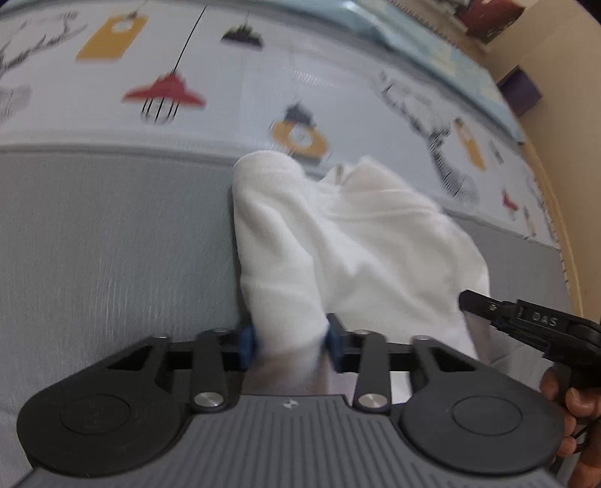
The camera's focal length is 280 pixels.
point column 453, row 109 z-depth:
49cm
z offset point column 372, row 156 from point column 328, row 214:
9cm
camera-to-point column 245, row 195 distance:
17cm
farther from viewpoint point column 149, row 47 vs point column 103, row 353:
Point column 149, row 47
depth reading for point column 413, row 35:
55cm
